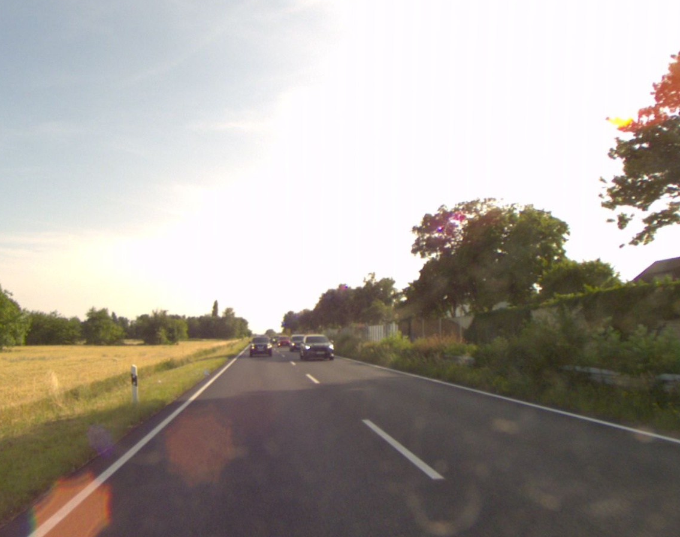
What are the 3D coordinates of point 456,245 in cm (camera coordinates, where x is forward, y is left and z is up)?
(5777, -1098, 201)

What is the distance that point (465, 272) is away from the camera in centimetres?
5750

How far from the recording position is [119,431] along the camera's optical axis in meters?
9.05

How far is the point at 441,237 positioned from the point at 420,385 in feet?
153

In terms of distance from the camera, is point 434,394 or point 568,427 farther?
point 434,394

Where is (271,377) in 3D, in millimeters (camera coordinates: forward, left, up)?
(20991, 2836, -4305)

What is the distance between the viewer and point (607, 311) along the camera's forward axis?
32.8 m

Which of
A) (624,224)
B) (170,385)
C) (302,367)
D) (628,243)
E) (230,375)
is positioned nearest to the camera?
(170,385)

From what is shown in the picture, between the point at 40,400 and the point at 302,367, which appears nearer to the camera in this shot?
the point at 40,400

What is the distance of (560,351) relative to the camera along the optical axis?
530 inches

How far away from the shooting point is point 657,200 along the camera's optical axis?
2690 cm

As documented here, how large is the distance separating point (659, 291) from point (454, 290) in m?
36.9

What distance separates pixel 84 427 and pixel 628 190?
28132mm

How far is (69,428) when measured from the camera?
975 cm

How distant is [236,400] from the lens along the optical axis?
1366 centimetres

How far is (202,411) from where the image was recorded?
457 inches

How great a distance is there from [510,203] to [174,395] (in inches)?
2075

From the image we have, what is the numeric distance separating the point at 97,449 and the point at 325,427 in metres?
3.98

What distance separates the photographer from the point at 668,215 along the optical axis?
28.2m

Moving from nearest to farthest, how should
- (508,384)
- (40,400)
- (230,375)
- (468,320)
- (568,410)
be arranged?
(568,410) < (508,384) < (40,400) < (230,375) < (468,320)

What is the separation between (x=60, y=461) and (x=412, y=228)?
5744 centimetres

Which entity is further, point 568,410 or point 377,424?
point 568,410

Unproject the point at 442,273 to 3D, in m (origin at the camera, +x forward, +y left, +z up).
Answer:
(63.27, -10.64, -0.92)
